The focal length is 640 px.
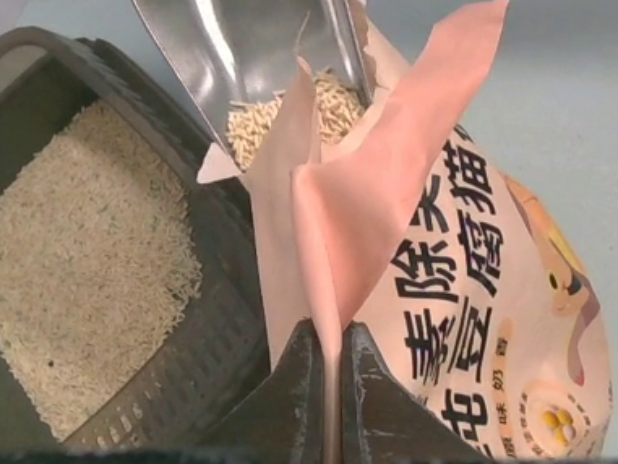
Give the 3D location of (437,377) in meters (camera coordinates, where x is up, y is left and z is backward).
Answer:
(-0.044, -0.039, -0.189)

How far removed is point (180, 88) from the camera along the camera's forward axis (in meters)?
0.551

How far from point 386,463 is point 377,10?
46.9cm

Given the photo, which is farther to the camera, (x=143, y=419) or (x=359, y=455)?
(x=143, y=419)

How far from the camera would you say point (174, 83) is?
1.820 feet

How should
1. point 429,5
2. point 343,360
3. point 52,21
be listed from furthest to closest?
1. point 52,21
2. point 429,5
3. point 343,360

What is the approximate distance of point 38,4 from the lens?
2.179 feet

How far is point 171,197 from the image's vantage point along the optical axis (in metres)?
0.511

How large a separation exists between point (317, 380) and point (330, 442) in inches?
0.74

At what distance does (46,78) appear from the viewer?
530 millimetres

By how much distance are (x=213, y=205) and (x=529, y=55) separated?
0.239 meters

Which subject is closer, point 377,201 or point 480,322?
point 377,201

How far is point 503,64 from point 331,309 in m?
0.359

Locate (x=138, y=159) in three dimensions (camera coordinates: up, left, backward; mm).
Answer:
(60, 140, -534)

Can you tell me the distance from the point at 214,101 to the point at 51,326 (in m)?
0.345

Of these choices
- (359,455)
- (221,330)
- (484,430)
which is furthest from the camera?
(221,330)

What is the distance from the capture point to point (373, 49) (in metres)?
0.214

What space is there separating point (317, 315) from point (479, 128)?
0.332 meters

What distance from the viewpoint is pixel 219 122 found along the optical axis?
0.784ft

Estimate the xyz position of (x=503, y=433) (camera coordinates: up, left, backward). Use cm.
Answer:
(-7.0, -6.7, -21.3)

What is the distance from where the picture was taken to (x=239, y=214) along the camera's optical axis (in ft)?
1.272

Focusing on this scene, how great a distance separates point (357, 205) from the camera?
0.139 meters
